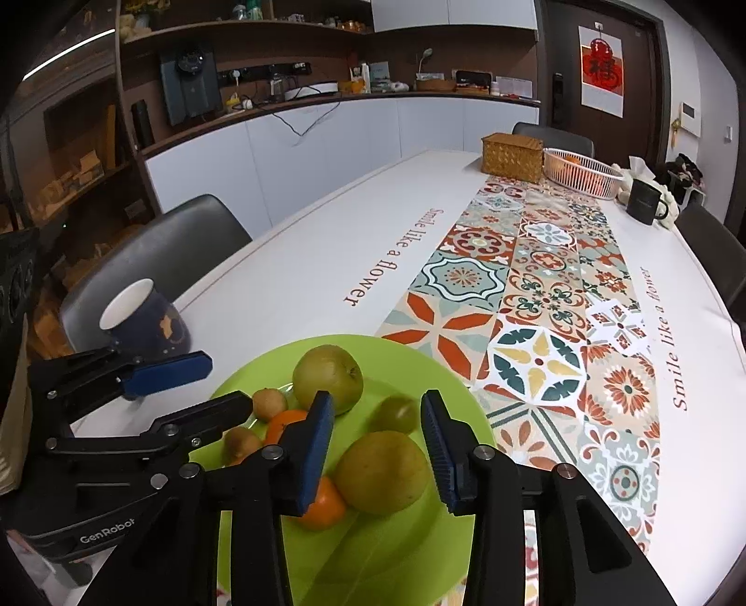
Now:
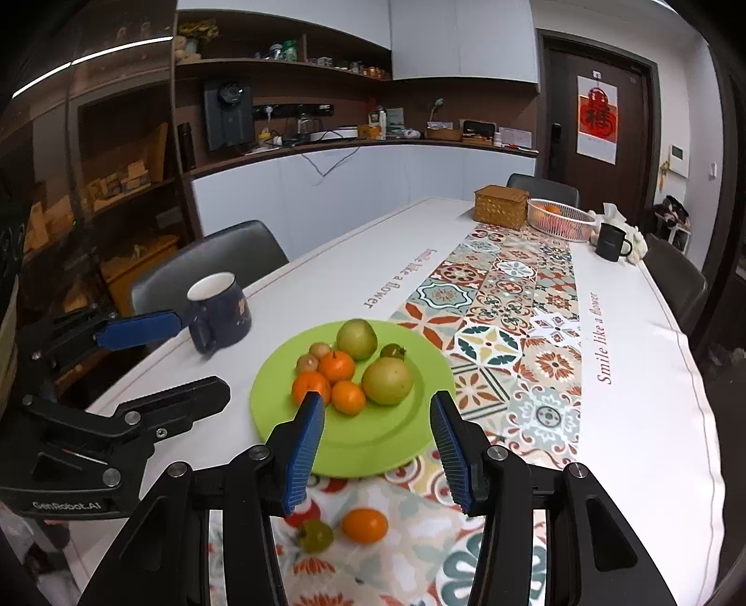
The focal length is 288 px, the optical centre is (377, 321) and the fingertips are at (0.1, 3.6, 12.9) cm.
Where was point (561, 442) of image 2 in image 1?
[636, 520]
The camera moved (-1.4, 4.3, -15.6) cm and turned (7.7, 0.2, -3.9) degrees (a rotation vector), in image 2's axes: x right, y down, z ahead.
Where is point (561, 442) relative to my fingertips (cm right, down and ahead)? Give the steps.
Same point in image 1: (636, 520)
Lens distortion: too large to triangulate
Depth ≈ 23.7 cm
Right of the camera ≈ 19.3 cm
Down from the camera ≈ 12.7 cm
Offset = (right, down, depth) − fingertips = (19.3, 12.7, 23.7) − (0.1, 3.6, 12.9) = (19.2, 9.1, 10.8) cm
Would the fingertips close on that exact spot? no
